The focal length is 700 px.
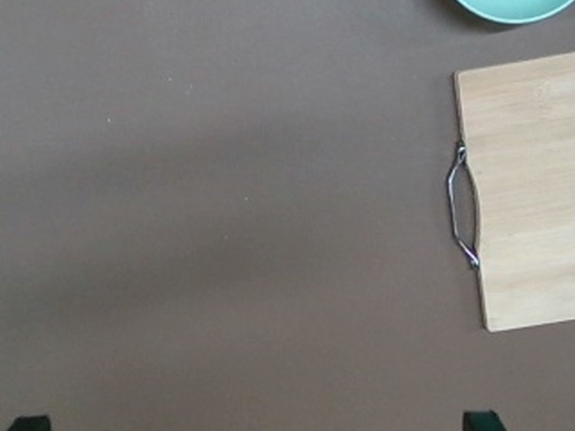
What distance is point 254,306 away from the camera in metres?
0.640

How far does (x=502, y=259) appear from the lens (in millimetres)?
611

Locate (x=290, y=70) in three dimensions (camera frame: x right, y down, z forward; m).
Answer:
(0.003, -0.123, 0.585)

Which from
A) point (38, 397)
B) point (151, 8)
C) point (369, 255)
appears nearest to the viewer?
point (151, 8)

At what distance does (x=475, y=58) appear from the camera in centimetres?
57.7

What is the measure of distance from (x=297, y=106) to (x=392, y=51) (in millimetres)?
93

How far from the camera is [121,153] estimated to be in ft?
1.996

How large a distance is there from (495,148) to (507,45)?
3.42 inches

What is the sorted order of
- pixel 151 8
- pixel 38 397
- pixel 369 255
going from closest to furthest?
pixel 151 8, pixel 369 255, pixel 38 397

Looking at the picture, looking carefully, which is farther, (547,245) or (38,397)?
(38,397)

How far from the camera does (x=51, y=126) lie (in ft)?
1.985

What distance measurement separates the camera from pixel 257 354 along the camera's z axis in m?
0.652

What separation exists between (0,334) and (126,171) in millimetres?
200

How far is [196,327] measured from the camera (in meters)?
0.648

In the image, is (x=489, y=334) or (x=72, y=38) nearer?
(x=72, y=38)

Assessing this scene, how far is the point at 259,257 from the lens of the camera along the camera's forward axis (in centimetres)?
62.8

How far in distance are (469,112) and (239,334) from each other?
0.941 ft

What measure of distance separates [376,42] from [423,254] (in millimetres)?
191

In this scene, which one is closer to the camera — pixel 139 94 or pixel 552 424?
pixel 139 94

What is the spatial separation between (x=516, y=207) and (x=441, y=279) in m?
0.093

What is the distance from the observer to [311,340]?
64.7cm

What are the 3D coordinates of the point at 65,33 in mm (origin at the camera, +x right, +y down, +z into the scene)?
(-187, -155, 584)

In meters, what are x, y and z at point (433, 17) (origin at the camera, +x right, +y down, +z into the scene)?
(0.123, -0.166, 0.569)
